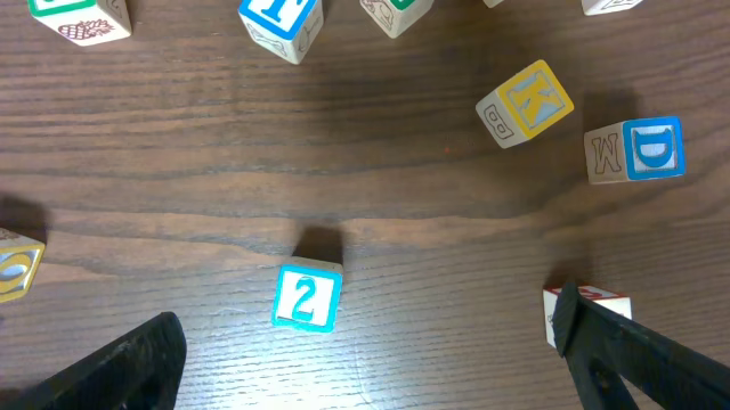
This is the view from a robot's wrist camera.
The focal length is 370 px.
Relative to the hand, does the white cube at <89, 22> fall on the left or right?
left

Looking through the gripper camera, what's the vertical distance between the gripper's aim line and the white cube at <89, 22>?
77 millimetres up

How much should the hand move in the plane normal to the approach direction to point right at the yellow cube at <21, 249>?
170 millimetres to the left, 26 millimetres down

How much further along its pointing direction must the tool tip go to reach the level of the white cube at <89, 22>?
roughly 127 millimetres

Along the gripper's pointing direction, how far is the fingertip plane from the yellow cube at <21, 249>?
roughly 83 millimetres

